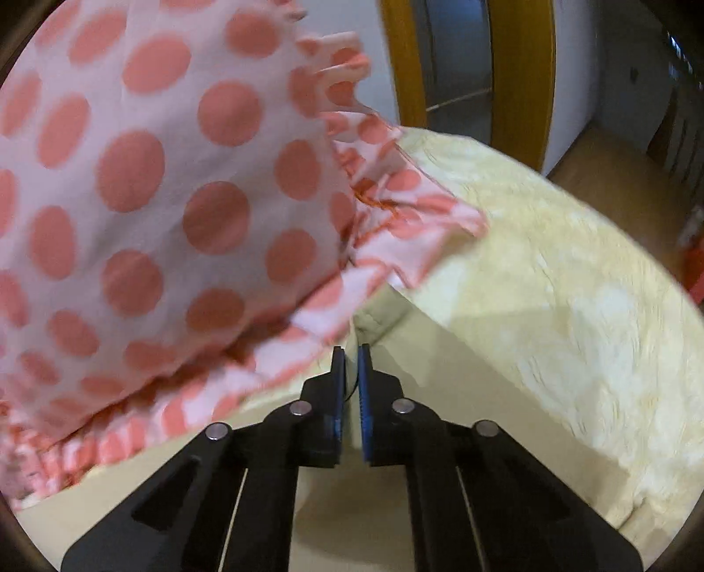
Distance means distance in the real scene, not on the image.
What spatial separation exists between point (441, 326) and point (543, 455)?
0.228ft

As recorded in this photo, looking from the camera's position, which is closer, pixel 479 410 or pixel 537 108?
pixel 479 410

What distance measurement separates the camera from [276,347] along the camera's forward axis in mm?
118

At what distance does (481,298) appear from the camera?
0.111m

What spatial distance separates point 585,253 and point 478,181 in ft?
0.279

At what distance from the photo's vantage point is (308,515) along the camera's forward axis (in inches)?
2.81

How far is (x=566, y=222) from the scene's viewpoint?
0.124 m

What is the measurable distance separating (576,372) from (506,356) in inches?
1.37

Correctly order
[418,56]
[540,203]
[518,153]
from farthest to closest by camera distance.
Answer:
[518,153]
[418,56]
[540,203]

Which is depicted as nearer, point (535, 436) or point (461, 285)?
point (535, 436)

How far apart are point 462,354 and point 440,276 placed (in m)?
0.039

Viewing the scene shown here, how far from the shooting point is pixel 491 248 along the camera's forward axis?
0.125 m

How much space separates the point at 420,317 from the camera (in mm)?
112

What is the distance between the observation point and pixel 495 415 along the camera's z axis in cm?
8.1

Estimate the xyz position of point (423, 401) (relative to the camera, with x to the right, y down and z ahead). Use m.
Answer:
(0.026, 0.042, 0.091)

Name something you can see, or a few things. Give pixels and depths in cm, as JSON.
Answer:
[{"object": "pale yellow fuzzy blanket", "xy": [550, 286], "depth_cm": 10.5}, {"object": "pants", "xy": [374, 319], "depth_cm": 11.5}]

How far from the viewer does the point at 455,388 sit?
3.61 inches

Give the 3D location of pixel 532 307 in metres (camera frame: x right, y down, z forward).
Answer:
(0.080, 0.010, 0.102)
